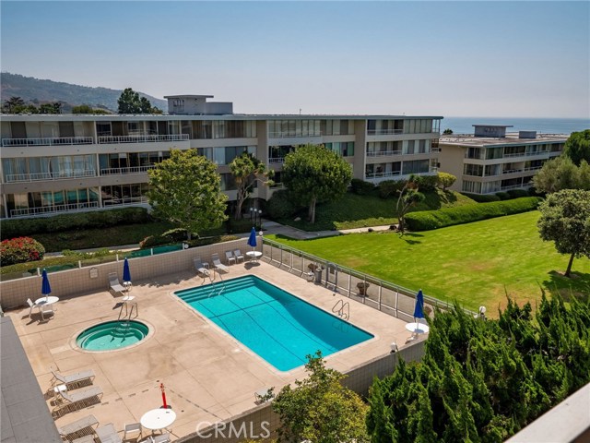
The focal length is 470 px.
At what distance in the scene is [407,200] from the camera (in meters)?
44.0

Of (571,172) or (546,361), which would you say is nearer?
(546,361)

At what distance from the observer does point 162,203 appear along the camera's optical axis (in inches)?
1309

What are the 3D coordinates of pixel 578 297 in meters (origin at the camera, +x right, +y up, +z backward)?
(17.27, -4.63, -28.47)

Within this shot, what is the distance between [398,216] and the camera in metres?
46.8

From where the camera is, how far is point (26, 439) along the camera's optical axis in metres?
7.96

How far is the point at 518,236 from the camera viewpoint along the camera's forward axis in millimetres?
43781

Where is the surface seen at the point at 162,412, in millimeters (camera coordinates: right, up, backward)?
(-4006, -5765, -14148)

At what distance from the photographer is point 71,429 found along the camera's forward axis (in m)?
13.9

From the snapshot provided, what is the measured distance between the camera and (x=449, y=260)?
35.7m

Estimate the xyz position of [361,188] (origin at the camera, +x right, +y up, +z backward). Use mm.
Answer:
(7743, 3792, -54125)

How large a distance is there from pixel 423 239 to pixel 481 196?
24222 millimetres

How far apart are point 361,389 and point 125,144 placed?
31437 millimetres

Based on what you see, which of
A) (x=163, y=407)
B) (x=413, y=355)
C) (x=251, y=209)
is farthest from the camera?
(x=251, y=209)

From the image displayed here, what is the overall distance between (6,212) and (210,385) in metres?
27.1

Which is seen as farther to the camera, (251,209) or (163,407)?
(251,209)

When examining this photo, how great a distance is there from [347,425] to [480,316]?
421 inches

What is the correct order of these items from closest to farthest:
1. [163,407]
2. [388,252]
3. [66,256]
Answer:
[163,407]
[66,256]
[388,252]

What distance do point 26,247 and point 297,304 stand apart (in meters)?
17.9

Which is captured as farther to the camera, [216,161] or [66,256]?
[216,161]

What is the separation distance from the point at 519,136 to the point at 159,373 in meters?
78.0

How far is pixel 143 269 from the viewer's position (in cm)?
2792

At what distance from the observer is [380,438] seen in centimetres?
1050
